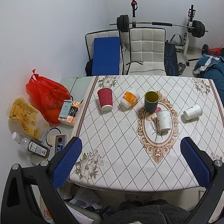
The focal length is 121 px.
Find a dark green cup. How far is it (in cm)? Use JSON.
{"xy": [151, 101], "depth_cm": 58.9}
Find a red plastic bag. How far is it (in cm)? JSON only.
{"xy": [48, 96], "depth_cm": 55.9}
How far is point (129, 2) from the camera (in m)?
1.54
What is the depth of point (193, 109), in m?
0.55
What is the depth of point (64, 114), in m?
0.58
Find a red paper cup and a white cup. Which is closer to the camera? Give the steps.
Red paper cup: pixel (105, 99), depth ≈ 62.0 cm
White cup: pixel (163, 120), depth ≈ 53.3 cm
Compare the depths: 53.3 < 62.0
Closer to the camera: white cup
